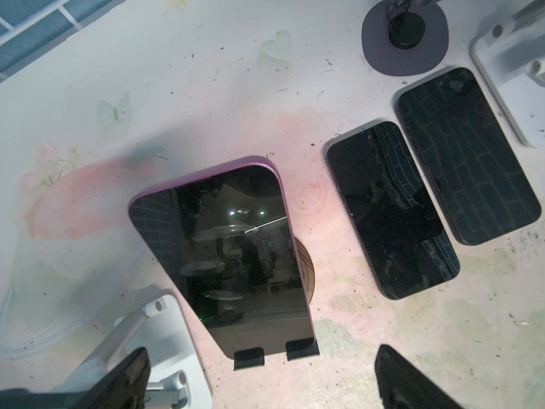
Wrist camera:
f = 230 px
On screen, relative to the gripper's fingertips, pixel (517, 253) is higher.
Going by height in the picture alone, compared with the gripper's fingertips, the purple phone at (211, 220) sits higher.
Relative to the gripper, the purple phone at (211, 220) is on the left.
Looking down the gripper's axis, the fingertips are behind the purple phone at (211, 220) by 1 in.
